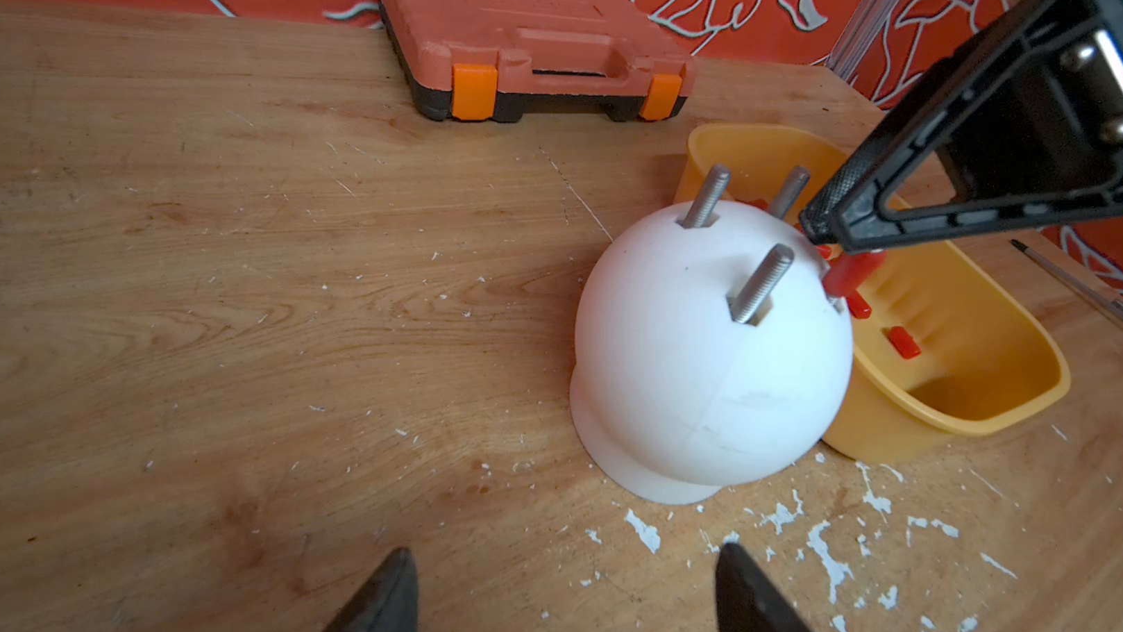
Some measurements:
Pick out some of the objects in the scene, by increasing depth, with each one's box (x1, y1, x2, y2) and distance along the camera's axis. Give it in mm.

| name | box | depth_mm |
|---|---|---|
| metal pin | [1059, 42, 1097, 71] | 137 |
| metal pin | [731, 243, 795, 323] | 144 |
| white ball | [571, 201, 853, 504] | 162 |
| metal pin | [679, 164, 732, 228] | 166 |

